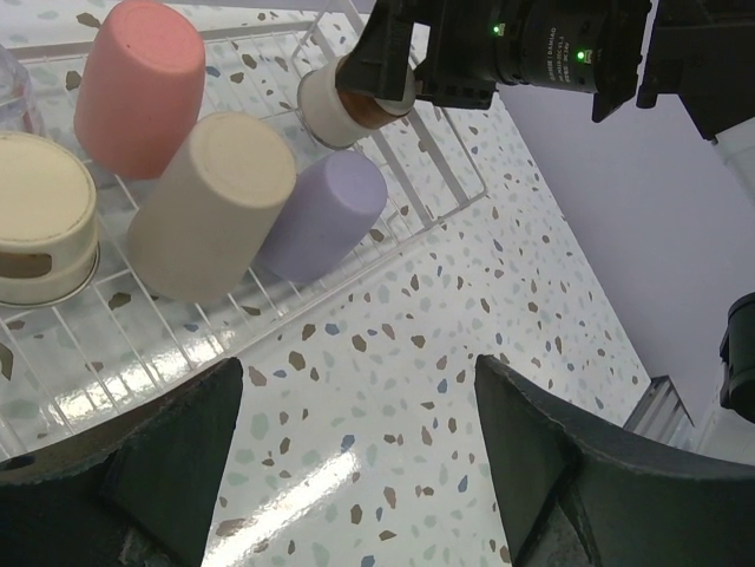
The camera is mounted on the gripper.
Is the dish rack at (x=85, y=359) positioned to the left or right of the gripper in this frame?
left
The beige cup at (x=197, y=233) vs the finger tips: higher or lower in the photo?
higher
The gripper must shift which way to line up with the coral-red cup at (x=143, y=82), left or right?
left
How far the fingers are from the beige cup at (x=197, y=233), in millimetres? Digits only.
162
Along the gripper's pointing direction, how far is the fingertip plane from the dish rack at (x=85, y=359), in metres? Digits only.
0.099
